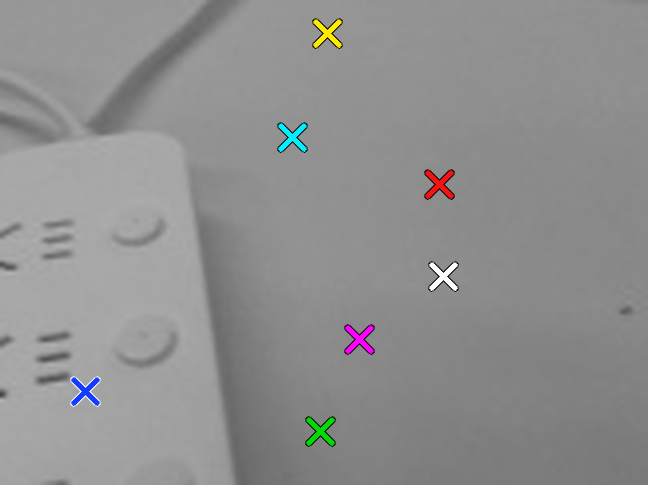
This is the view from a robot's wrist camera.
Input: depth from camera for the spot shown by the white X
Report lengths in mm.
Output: 261
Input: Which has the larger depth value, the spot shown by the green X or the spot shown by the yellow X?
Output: spot shown by the yellow X
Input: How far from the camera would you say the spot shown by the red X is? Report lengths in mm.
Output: 292
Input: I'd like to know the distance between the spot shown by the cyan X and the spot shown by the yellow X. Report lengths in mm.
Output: 74
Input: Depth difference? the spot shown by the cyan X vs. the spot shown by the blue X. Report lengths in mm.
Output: 116
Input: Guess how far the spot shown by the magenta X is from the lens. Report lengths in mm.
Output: 245
